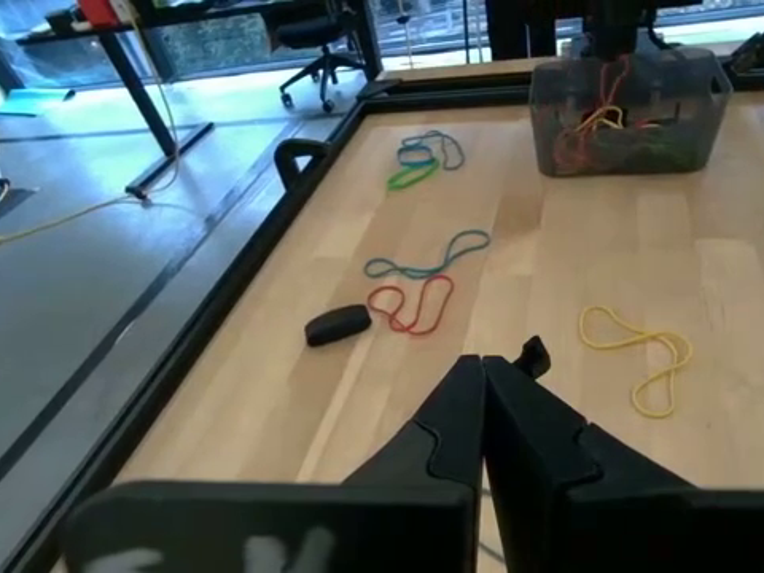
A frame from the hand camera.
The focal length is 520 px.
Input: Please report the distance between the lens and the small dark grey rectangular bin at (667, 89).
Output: The small dark grey rectangular bin at (667, 89) has a depth from the camera of 0.603 meters.
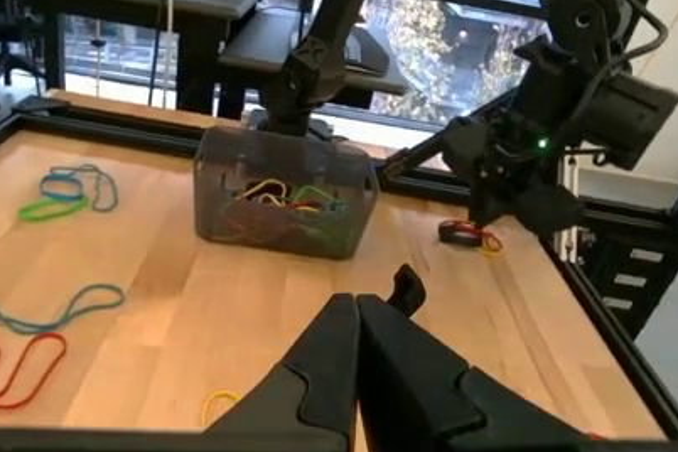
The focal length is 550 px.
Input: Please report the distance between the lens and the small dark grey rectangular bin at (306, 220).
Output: The small dark grey rectangular bin at (306, 220) has a depth from the camera of 0.565 meters.
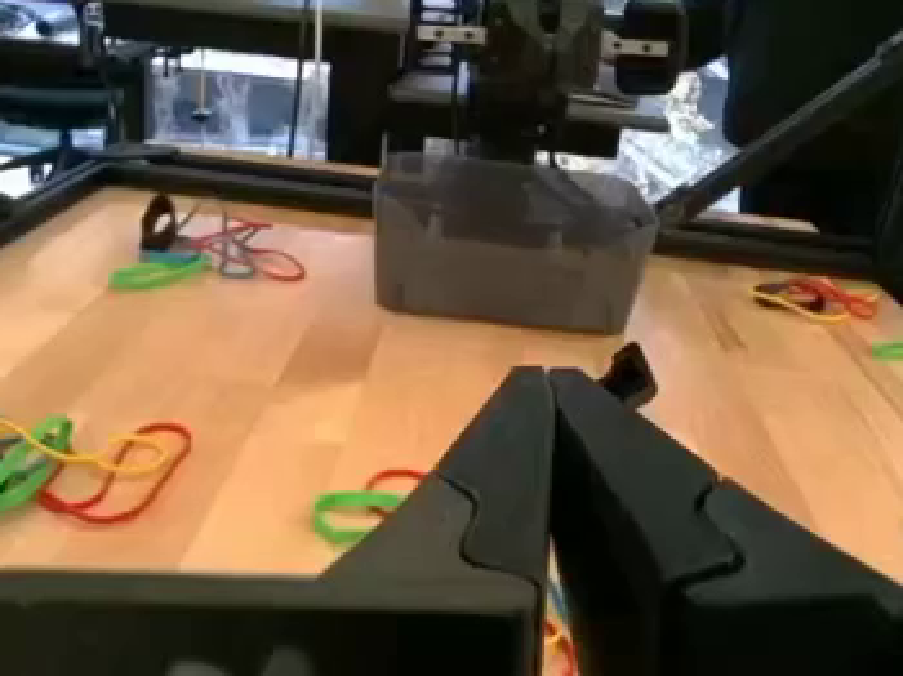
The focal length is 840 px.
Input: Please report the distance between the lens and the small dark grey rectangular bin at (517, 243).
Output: The small dark grey rectangular bin at (517, 243) has a depth from the camera of 0.552 meters.
